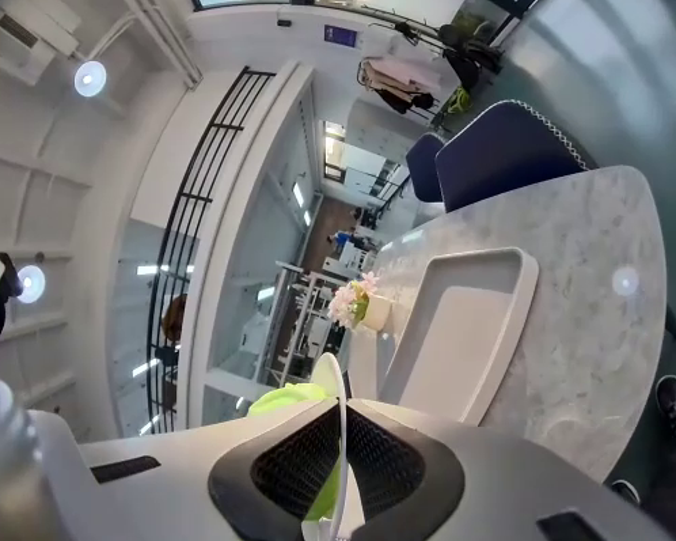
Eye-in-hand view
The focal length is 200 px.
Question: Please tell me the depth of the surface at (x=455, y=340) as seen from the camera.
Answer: 29.0 centimeters.

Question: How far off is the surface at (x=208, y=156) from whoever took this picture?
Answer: 281.5 centimeters.

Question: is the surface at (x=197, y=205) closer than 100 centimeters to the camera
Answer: No.

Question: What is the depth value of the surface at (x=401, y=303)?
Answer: 60.5 centimeters.

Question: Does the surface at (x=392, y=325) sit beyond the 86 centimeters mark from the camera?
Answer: No.

